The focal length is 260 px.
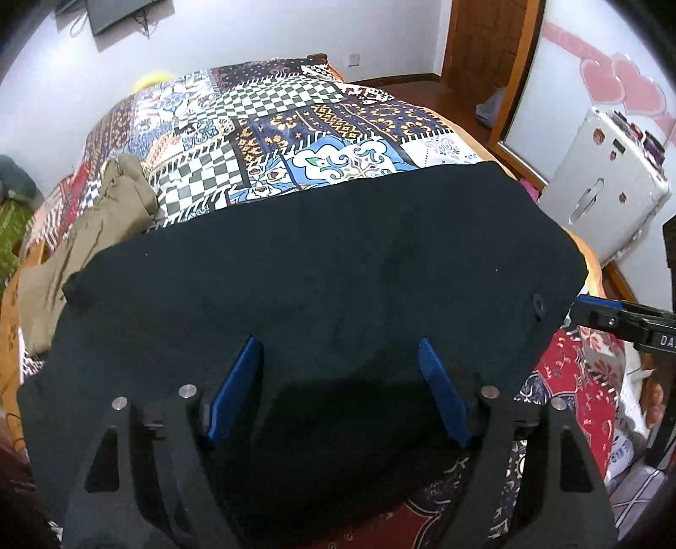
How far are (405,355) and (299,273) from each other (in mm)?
71

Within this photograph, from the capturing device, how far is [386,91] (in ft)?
4.937

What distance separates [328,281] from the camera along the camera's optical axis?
0.141 meters

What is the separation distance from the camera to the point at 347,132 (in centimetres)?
29.3

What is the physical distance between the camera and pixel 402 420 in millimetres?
99

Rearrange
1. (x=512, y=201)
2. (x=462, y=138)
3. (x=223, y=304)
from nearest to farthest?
1. (x=223, y=304)
2. (x=512, y=201)
3. (x=462, y=138)

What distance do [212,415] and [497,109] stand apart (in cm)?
180.8

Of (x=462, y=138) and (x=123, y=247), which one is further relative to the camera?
(x=462, y=138)

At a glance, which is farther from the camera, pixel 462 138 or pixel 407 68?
pixel 407 68

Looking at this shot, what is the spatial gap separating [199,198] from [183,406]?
0.224 metres

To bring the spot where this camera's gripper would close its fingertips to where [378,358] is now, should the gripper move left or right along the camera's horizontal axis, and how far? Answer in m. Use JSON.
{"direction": "right", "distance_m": 0.019}

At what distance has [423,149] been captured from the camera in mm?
268

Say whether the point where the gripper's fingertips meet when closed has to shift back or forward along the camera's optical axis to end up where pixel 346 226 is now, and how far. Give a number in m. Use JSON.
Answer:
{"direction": "forward", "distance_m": 0.036}

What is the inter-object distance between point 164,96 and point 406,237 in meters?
0.648

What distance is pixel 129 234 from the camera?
0.602 ft

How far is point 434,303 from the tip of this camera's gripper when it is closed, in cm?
5.7

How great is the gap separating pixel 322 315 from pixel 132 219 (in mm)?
205

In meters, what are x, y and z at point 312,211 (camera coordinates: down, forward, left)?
(-0.041, 0.172, 0.018)

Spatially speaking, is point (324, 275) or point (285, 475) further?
point (324, 275)

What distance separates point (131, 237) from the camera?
18.7 cm

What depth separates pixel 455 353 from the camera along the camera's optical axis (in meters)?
0.120

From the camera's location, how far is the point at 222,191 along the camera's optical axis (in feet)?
0.748

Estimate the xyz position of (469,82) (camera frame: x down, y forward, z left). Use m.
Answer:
(-1.453, 1.396, -0.995)

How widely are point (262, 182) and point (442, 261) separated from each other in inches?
7.20

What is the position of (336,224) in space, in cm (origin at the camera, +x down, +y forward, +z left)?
(-3.1, 16.7, 0.2)

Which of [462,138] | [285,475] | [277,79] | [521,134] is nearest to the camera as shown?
[285,475]

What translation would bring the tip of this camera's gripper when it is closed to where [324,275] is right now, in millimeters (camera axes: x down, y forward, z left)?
(-33, 12, 8)
